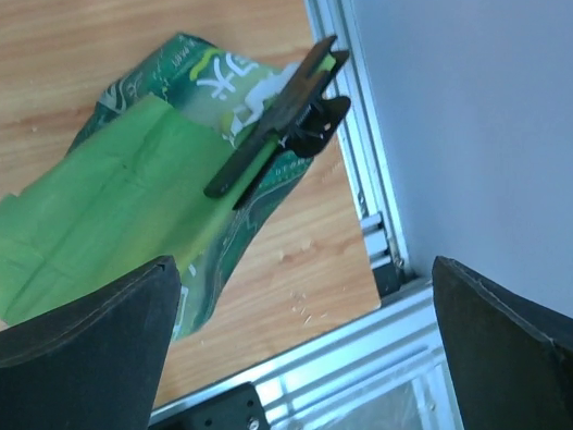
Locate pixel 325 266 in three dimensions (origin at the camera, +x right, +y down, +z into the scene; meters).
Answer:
(0.038, 0.049, 0.446)

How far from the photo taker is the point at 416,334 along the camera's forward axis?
0.492 meters

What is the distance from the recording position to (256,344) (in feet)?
1.431

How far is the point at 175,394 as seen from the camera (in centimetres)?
42.0

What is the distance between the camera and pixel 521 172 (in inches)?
12.83

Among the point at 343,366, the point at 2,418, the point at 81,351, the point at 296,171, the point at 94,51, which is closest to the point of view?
the point at 2,418

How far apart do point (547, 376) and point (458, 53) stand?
0.316m

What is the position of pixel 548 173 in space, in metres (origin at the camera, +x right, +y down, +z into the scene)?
(0.176, -0.028, 0.303)

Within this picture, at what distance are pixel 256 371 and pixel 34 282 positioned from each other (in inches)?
10.75

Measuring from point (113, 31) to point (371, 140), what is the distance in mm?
261

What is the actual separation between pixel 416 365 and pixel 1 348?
1.567ft

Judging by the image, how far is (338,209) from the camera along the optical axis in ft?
1.450

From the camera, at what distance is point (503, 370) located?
9.7 centimetres

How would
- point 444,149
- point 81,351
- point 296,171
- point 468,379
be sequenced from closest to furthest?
point 81,351 < point 468,379 < point 296,171 < point 444,149

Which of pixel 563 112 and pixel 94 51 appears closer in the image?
pixel 563 112

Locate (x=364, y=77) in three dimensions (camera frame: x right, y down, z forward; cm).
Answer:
(7.9, -13.8, 46.5)

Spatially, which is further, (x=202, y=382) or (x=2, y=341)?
(x=202, y=382)

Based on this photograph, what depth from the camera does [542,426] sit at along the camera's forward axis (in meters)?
0.080

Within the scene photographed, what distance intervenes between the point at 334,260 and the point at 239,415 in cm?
16.7

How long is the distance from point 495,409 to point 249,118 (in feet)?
0.553

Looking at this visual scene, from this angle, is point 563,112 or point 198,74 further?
point 563,112

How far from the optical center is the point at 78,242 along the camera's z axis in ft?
0.697

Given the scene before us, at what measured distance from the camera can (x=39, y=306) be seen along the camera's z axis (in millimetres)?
204
